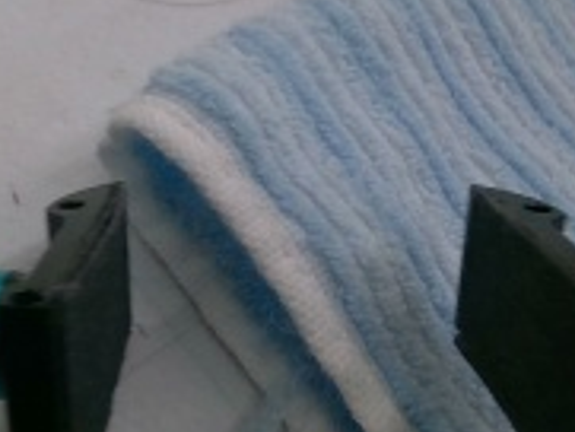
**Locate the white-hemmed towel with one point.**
(544, 90)

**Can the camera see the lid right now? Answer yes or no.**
No.

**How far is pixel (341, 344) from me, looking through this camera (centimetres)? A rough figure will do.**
9 centimeters.

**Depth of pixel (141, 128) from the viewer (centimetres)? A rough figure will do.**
9 centimeters.

